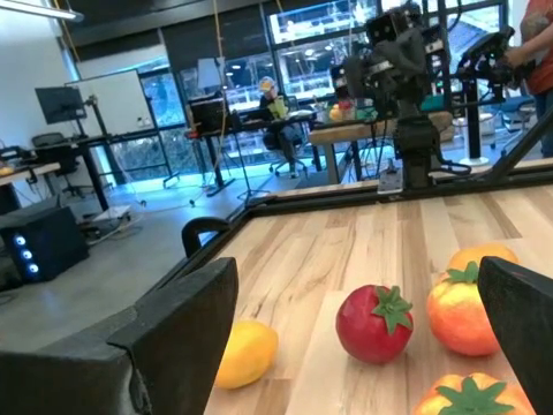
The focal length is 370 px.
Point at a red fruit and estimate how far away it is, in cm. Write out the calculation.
Pixel: (372, 317)
Edge pixels: (336, 324), (413, 324)
Size in the image = 413 - 336 = 77 px
Real size ~ 6.6 cm
Depth = focal length * real size / size in the image = 370 * 6.6 / 77 = 31.7 cm
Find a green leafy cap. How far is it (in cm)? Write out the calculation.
Pixel: (393, 307)
Edge pixels: (392, 287), (392, 333)
Size in the image = 333 - 287 = 46 px
Real size ~ 4.1 cm
Depth = focal length * real size / size in the image = 370 * 4.1 / 46 = 33.0 cm
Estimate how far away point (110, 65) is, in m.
4.48
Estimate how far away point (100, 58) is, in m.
4.46
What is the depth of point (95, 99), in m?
3.94
